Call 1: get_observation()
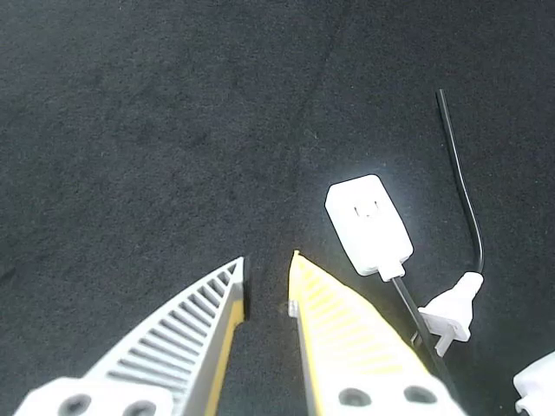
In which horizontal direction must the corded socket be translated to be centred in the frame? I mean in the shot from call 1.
left
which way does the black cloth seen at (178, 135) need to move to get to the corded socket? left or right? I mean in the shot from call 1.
right
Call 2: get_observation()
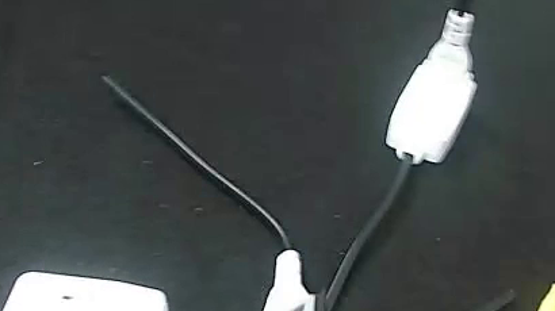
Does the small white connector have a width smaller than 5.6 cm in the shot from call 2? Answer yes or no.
yes
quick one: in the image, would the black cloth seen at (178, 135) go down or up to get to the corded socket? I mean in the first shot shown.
down
